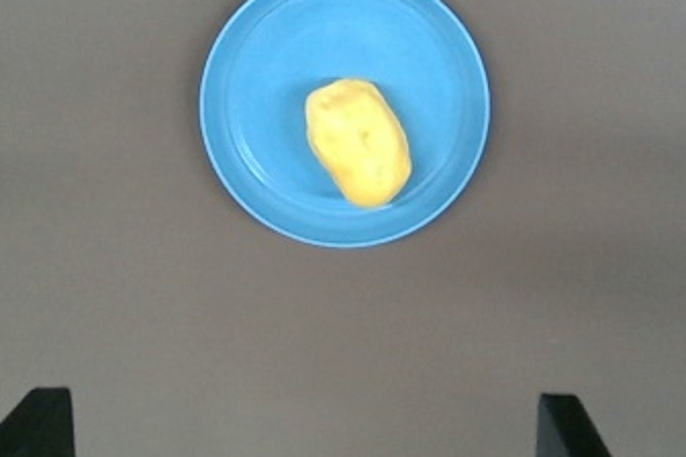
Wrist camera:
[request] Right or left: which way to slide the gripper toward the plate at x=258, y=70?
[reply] left
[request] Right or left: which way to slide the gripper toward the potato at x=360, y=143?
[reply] right
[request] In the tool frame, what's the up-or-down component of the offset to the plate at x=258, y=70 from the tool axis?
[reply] 5.1 cm up.
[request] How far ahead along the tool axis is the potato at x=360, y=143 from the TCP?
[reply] Roughly 35.6 cm ahead of the tips.
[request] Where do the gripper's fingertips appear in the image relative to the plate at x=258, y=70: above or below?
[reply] In the image, the gripper's fingertips are below the plate at x=258, y=70.
